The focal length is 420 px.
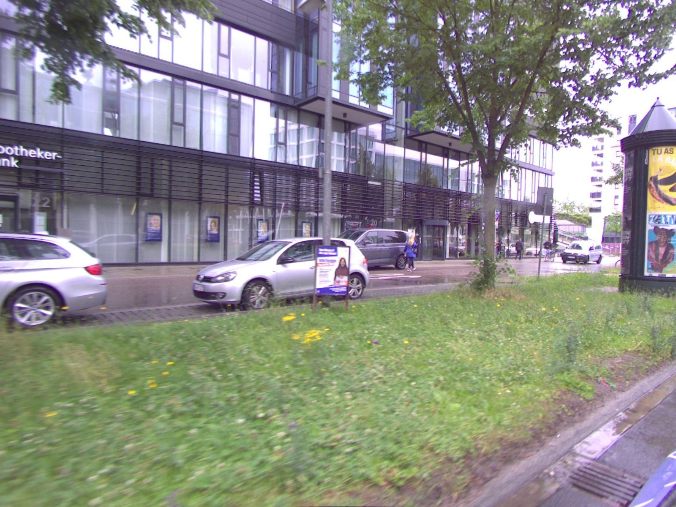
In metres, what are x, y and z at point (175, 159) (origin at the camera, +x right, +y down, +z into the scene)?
(-7.24, -4.01, 18.78)

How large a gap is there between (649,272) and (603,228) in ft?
257

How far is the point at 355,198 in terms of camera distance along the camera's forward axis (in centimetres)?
2560

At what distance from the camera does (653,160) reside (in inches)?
441

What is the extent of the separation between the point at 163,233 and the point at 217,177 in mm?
3577

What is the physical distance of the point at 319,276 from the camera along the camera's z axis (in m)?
7.67

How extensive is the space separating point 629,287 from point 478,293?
5.18m

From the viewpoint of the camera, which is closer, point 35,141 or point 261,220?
point 35,141

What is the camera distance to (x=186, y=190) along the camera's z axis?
19.0 m

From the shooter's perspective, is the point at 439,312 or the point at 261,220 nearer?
the point at 439,312

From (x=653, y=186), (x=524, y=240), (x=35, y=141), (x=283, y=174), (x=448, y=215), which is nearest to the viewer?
(x=653, y=186)

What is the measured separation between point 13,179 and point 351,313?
14258 mm

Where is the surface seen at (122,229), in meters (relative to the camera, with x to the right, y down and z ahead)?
(-8.86, -0.94, 17.40)

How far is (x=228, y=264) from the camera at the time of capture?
8.59 meters

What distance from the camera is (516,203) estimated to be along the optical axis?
3591cm

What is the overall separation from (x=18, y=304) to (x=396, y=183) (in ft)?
72.7

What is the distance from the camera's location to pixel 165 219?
1847 centimetres

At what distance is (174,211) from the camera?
1886 centimetres

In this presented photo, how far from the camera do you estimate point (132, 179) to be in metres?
17.6

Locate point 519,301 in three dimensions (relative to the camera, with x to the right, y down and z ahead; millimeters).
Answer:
(4169, 1059, 9599)

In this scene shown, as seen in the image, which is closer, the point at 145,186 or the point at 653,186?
the point at 653,186

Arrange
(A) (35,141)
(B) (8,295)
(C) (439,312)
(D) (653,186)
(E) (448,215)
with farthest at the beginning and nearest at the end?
(E) (448,215)
(A) (35,141)
(D) (653,186)
(C) (439,312)
(B) (8,295)

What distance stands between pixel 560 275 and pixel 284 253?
1072cm
